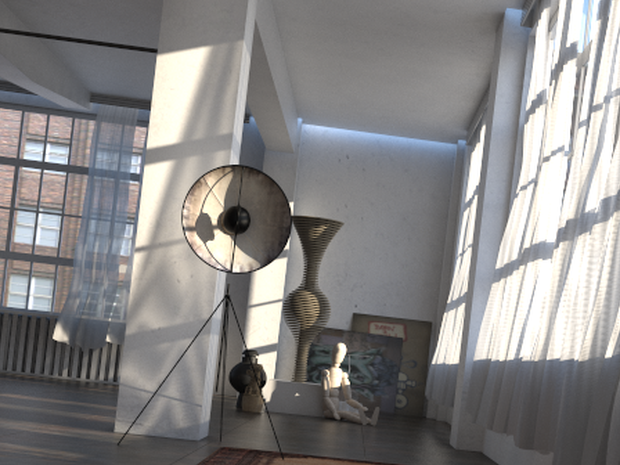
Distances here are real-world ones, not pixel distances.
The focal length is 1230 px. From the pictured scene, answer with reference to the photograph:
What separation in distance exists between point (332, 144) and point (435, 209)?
5.70 feet

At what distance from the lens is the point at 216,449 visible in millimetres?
8273

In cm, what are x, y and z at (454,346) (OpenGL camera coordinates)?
(153, -121, -1303)

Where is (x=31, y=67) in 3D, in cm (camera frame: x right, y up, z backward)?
(-312, 184, -1492)

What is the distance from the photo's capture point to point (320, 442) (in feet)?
32.7

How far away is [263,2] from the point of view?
37.2 feet

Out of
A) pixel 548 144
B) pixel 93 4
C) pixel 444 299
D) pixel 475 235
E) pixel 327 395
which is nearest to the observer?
pixel 548 144

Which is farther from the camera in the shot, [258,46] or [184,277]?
[258,46]

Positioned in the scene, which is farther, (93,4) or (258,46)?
(93,4)

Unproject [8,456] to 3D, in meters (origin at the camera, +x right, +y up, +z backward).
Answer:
(-1.54, -1.16, -6.56)

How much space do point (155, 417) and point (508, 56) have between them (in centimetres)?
470

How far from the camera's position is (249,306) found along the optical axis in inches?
689

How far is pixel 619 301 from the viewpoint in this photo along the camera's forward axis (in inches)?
205

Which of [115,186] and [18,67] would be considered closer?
[18,67]

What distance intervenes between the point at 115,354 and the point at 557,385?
12375mm

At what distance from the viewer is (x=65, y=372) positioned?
17516mm

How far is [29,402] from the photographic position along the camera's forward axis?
11.4 meters

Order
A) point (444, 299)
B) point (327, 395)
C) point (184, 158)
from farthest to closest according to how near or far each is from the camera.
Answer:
point (444, 299), point (327, 395), point (184, 158)

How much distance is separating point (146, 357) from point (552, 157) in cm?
320

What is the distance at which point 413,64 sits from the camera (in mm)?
13605

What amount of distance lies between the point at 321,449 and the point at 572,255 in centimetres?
343

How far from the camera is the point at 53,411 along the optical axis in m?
10.4

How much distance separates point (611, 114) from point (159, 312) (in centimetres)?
387
